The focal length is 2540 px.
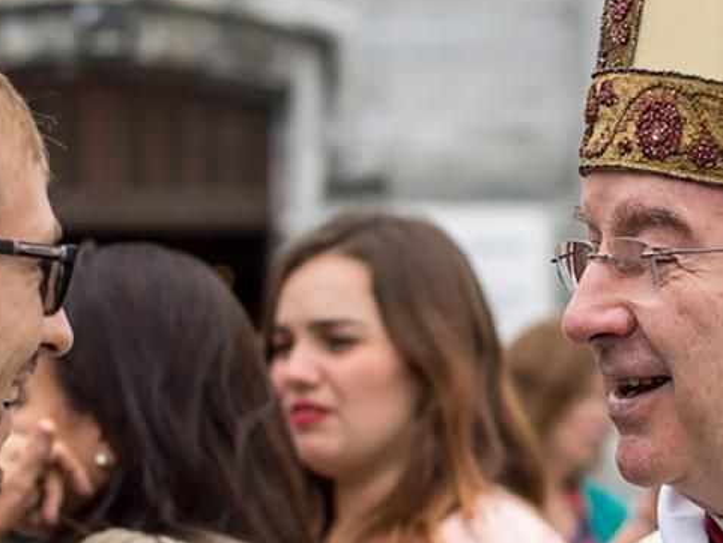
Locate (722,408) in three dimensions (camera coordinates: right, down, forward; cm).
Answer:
(39, 15, 270)

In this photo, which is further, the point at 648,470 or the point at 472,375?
the point at 472,375

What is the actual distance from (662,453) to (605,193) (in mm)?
301

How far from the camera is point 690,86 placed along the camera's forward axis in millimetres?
2782

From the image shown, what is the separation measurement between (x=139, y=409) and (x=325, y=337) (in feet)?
3.36

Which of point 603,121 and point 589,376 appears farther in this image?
point 589,376

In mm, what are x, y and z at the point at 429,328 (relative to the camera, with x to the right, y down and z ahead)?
(124, 104, 4642)

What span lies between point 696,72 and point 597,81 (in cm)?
15

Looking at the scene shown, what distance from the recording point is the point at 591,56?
10.6m

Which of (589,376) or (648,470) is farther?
(589,376)

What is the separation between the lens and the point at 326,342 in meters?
4.67

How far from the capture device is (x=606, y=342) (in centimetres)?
276

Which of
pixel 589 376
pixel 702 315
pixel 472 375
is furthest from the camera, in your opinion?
pixel 589 376

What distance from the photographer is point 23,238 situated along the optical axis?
236 centimetres

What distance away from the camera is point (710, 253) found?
8.90 feet

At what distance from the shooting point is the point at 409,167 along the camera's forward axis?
1070 cm

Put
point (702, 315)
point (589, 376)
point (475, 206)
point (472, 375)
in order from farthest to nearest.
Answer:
1. point (475, 206)
2. point (589, 376)
3. point (472, 375)
4. point (702, 315)

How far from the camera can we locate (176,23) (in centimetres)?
1079

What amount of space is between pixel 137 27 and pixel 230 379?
7.15m

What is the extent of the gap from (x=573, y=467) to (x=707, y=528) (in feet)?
12.2

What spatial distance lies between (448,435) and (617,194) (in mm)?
1853

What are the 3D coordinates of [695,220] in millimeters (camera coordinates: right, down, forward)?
(359, -55, 2727)

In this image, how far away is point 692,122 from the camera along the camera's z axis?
9.06ft
